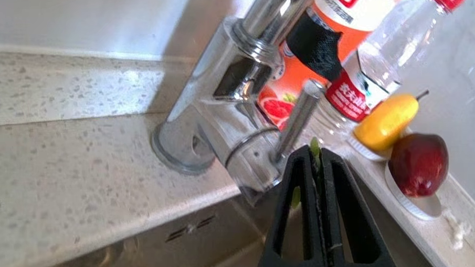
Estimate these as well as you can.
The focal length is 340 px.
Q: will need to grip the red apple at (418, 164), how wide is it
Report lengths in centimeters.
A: 7.7cm
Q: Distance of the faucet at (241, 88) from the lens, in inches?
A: 8.6in
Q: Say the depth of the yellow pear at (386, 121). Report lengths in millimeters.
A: 478mm
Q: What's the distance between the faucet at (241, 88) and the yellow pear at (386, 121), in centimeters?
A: 31.3cm
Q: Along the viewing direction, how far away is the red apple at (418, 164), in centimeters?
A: 45.1cm
